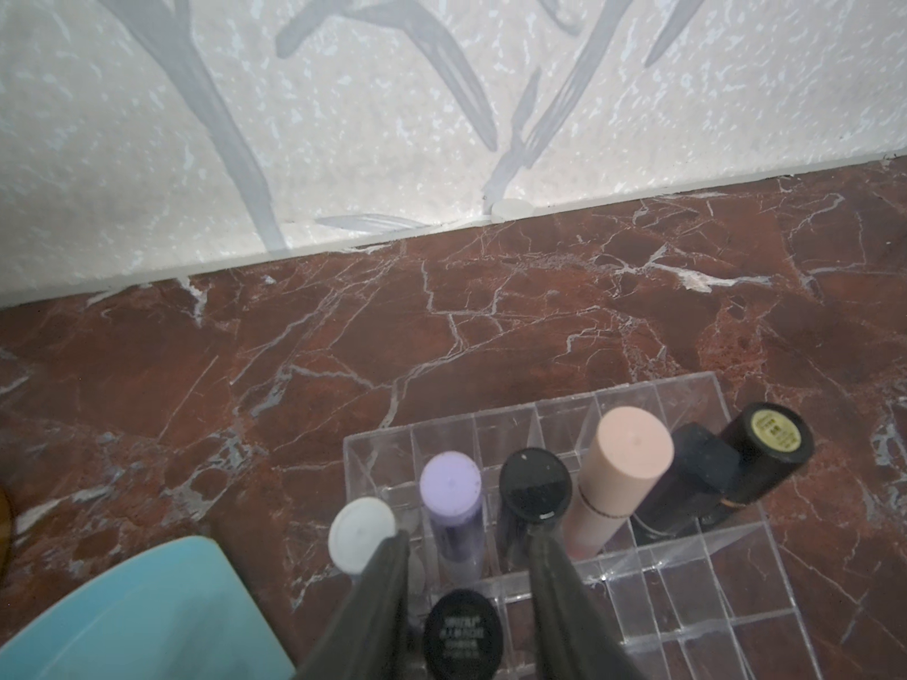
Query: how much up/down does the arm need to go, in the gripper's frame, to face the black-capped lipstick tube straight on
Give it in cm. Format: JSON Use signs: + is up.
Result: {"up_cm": -1.7}
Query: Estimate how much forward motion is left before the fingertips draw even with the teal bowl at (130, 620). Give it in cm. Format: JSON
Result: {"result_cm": 3.6}
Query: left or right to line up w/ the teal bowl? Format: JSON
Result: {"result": "left"}
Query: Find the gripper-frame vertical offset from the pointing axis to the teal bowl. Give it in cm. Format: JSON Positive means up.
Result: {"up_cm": -9.2}
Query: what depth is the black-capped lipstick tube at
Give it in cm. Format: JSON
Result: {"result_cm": 9.5}
